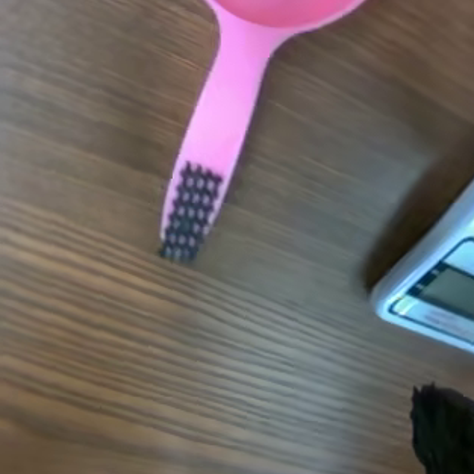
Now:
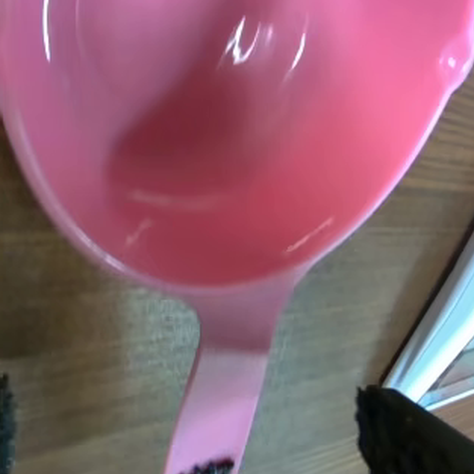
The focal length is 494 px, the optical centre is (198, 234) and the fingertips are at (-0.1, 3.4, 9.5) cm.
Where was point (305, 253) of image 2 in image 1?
[297, 17]
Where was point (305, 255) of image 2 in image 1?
[296, 19]
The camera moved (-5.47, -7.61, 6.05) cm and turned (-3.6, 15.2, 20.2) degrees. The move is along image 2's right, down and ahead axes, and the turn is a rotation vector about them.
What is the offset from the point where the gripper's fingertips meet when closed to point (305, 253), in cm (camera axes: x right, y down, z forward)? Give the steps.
Match in image 1: (297, 17)
Lens distortion: small
Corrected for the turn = (297, 17) rotated by (3.6, -15.2, -20.2) degrees = (79, -20)
Disparity in y = -20 − 253 = -273 px
Pixels from centre = -20 − 234 = -254 px
Depth = (focal length × move down − pixels from centre × move ahead) / disparity = (494 × (-7.61) − (-254) × 6.05) / (-273) = (-3759.34 − (-1536.7)) / (-273) = -2222.64 / (-273) = 8.1 cm
Right of the camera = (x − centre x) × depth / focal length = (305 − 198) × 8.1 / 494 = 1.8 cm
Down from the camera = (y − centre y) × depth / focal length = (253 − 234) × 8.1 / 494 = 0.3 cm
From the fingertips = (right, down, depth) − fingertips = (1.8, 0.3, 8.1) − (-0.1, 3.4, 9.5) = (1.9, -3.1, -1.4) cm
Between the fingers? no
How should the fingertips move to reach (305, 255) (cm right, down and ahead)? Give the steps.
Match in image 1: (296, 19)
Lens distortion: small
Corrected for the turn = (296, 19) rotated by (3.6, -15.2, -20.2) degrees = (79, -18)
Disparity in y = -18 − 255 = -273 px
Pixels from centre = -18 − 234 = -252 px
Depth = (focal length × move down − pixels from centre × move ahead) / disparity = (494 × (-7.61) − (-252) × 6.05) / (-273) = (-3759.34 − (-1524.6)) / (-273) = -2234.74 / (-273) = 8.2 cm
Right of the camera = (x − centre x) × depth / focal length = (305 − 198) × 8.2 / 494 = 1.8 cm
Down from the camera = (y − centre y) × depth / focal length = (255 − 234) × 8.2 / 494 = 0.3 cm
From the fingertips = (right, down, depth) − fingertips = (1.8, 0.3, 8.2) − (-0.1, 3.4, 9.5) = (1.9, -3.1, -1.3) cm
Between the fingers? no
